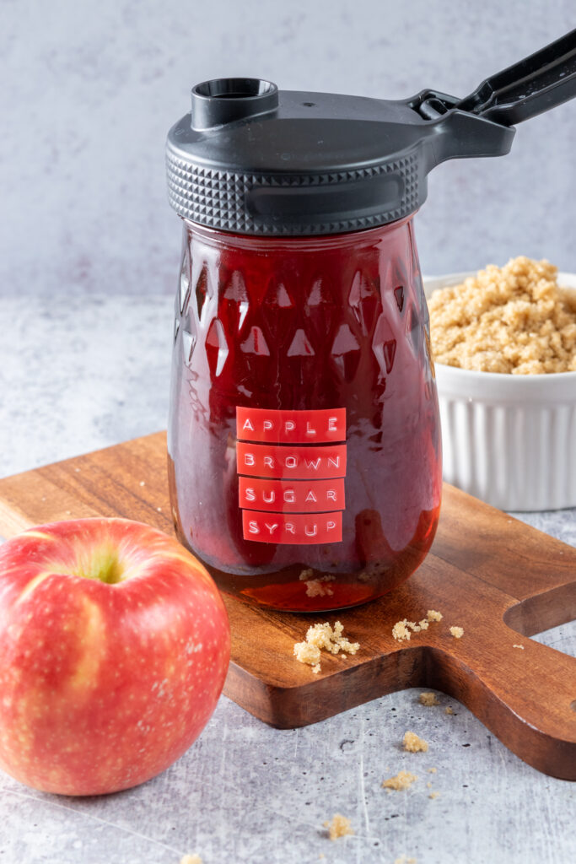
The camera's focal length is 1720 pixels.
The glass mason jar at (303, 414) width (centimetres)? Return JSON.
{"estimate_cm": 8.3}
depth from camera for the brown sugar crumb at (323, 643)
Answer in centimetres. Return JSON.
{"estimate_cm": 54.3}
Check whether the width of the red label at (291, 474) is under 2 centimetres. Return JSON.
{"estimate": false}
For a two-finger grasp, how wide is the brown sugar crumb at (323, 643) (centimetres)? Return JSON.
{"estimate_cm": 2.1}
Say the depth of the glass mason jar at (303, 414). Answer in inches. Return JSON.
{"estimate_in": 20.5}
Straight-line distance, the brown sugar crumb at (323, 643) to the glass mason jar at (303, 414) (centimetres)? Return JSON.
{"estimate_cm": 7.6}
